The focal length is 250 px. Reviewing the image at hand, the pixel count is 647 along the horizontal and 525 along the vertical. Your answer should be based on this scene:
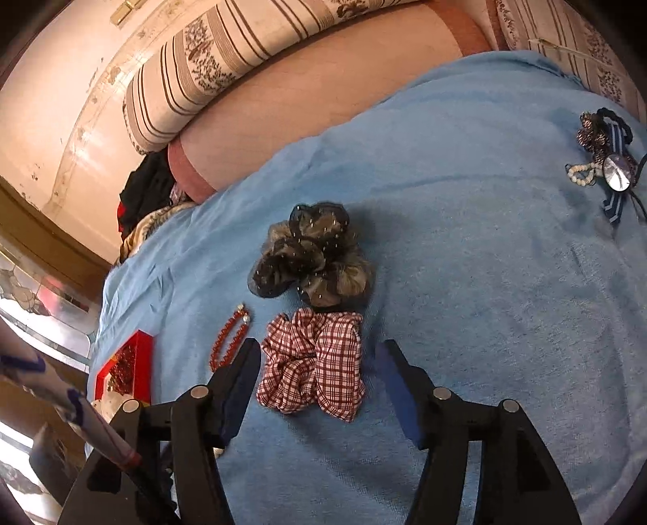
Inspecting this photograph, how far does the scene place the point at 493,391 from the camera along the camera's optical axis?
10.8 centimetres

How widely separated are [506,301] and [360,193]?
6.91 inches

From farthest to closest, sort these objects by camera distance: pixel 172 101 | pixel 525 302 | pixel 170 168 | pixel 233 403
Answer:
pixel 170 168 → pixel 172 101 → pixel 525 302 → pixel 233 403

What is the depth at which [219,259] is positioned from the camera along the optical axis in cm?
32.6

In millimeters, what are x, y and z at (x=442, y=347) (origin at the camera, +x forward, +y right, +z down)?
(142, 80, 45)

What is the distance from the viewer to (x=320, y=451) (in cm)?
14.5

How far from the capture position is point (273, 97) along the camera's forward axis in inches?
14.67

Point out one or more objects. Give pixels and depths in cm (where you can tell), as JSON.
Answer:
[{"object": "tray", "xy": [125, 370], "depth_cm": 29.9}, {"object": "red bracelet", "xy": [231, 337]}, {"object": "plaid scrunchie", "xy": [313, 364], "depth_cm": 16.0}, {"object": "dark scrunchie", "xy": [313, 257], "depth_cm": 17.0}, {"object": "bow hair tie", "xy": [611, 166]}]

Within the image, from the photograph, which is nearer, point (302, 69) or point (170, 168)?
point (302, 69)

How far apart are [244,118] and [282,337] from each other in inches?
17.42

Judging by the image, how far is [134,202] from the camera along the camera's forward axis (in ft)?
2.03

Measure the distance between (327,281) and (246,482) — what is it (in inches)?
7.39

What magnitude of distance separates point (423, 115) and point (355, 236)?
0.23 metres

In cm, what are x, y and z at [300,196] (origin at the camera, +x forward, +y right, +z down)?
(29.2, -2.3, -10.0)

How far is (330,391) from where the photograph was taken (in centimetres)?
14.1

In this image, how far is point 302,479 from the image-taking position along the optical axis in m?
0.14

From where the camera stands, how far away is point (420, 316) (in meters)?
0.16

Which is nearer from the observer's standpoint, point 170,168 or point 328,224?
point 328,224
